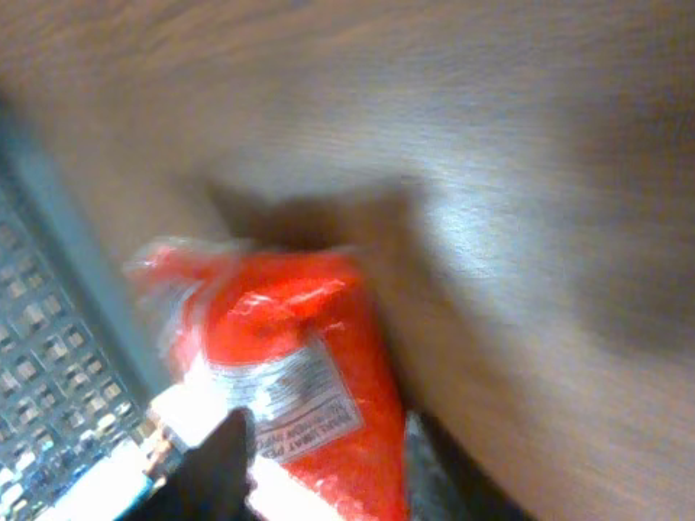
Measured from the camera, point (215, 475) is 6.6 cm away.
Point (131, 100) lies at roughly 19.9 cm from the camera.
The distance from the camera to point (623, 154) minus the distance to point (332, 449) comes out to -4.9 cm.
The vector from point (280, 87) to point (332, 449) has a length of 9.2 cm.
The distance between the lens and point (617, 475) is 10.0 cm.
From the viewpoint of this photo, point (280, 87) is 11.9 cm away.
